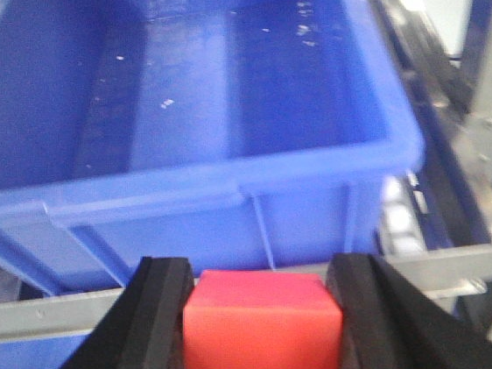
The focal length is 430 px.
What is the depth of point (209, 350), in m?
0.081
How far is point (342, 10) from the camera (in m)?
0.376
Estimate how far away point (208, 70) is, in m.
0.603
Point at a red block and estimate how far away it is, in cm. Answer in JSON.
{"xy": [261, 331], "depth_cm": 8.7}
